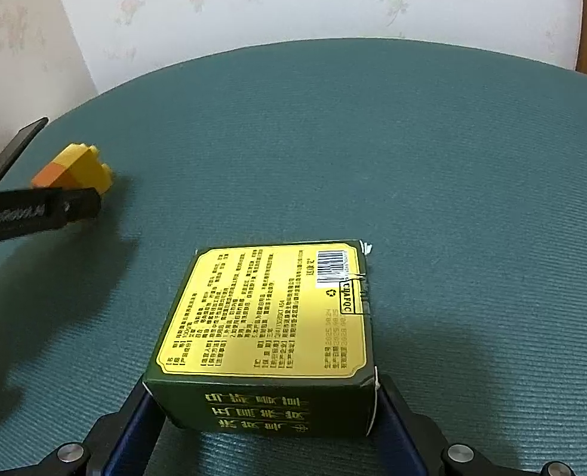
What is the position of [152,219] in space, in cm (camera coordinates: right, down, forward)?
(-8.1, -1.2, 20.2)

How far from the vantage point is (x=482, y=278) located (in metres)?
0.15

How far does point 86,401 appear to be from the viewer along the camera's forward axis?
12.8cm

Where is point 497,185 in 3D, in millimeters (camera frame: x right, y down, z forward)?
(110, -31, 177)

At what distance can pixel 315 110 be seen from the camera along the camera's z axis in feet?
0.77

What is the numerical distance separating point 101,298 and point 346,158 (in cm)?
15.3

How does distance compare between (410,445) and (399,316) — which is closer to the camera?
(410,445)

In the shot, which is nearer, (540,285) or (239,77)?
(540,285)

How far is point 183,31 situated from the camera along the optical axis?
1.635 ft

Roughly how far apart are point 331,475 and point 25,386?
15.3cm

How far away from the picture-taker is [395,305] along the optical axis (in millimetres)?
147

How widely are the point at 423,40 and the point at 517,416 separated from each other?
1.672 feet

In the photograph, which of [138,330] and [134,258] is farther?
[134,258]

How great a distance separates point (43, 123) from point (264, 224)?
40.3 cm

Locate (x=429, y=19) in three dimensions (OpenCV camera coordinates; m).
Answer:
(0.197, -0.316, 0.434)

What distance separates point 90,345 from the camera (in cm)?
15.2

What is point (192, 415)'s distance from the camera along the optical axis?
9.9cm

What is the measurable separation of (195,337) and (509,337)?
121mm

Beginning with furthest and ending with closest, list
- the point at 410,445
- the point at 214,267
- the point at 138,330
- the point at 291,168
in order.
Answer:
1. the point at 291,168
2. the point at 138,330
3. the point at 214,267
4. the point at 410,445

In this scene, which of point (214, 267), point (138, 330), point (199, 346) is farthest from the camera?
point (138, 330)

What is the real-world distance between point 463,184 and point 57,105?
0.60 metres

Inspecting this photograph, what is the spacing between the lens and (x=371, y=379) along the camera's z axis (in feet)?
0.28

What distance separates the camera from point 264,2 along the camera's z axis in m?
0.46
